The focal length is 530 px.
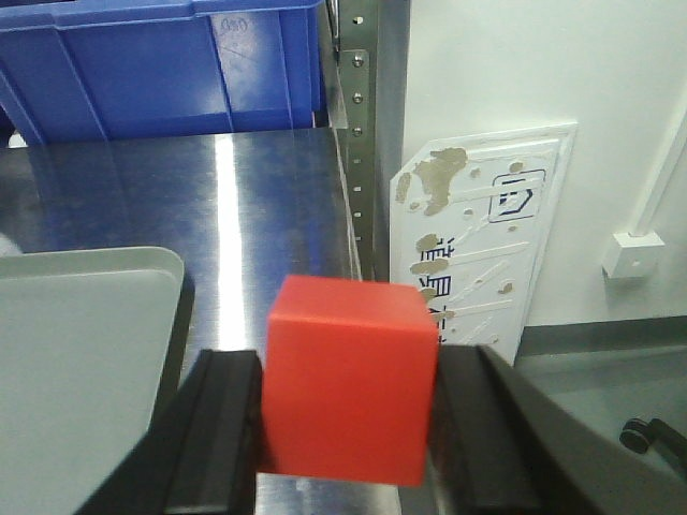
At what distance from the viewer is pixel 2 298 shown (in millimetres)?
379

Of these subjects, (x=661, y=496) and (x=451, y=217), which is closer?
(x=661, y=496)

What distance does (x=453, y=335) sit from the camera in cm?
110.5

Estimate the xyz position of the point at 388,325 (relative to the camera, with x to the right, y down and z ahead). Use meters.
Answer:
(0.008, 0.016, 0.097)

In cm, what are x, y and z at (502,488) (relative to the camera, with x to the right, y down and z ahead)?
(2.2, 3.5, 7.5)

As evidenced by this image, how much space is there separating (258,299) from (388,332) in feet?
0.96

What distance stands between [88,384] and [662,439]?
116.8 centimetres

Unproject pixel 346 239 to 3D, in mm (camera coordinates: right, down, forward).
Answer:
(1, 0, 427)

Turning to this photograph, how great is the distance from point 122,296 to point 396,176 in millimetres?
554

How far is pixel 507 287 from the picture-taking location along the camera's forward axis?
41.36 inches

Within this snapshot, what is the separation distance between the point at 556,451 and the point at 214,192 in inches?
17.46

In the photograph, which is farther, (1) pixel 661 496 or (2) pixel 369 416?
(2) pixel 369 416

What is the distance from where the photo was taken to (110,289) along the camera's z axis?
0.38m

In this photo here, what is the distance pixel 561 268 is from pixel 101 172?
2.887 ft

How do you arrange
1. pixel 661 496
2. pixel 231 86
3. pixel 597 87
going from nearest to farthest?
pixel 661 496, pixel 231 86, pixel 597 87

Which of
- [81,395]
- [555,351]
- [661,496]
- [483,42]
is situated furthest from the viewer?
[555,351]

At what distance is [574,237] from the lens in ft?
3.36

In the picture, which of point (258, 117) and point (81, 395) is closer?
point (81, 395)

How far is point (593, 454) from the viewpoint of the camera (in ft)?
0.23

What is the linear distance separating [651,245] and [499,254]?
0.29m

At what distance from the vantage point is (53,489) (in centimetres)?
27.9

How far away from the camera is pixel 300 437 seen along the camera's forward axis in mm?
100

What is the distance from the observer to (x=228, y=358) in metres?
0.10
